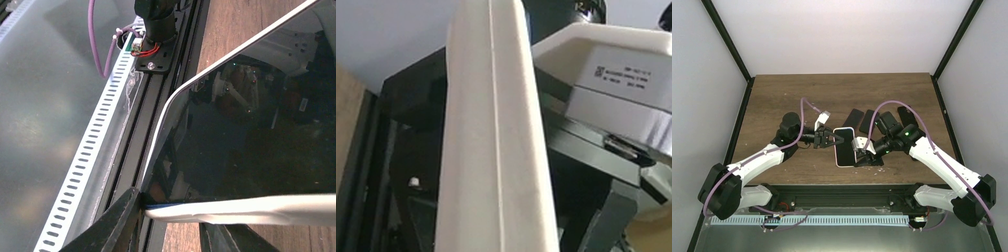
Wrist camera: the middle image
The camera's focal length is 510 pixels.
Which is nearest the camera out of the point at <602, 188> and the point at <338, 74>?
the point at <602, 188>
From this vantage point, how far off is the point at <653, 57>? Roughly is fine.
13 cm
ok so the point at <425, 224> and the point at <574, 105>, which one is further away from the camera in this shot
the point at <425, 224>
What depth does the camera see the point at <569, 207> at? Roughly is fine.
20 cm
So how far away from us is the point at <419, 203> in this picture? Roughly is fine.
19 cm
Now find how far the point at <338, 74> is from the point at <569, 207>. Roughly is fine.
52 cm
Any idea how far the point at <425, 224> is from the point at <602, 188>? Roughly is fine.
7 cm
